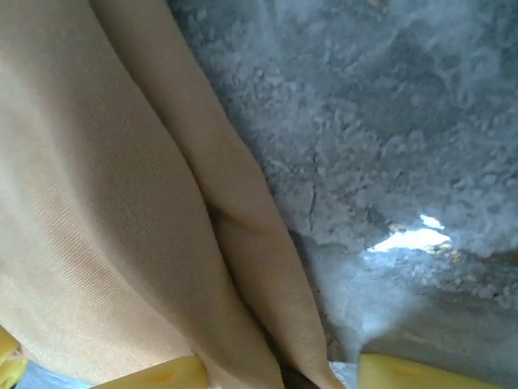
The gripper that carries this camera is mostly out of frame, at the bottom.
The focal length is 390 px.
required vertical fingertip shift to the cloth located at <90, 205>, wrist frame:
up: 4.6 cm
the cloth located at <90, 205> lateral offset from jaws:
left: 3.5 cm
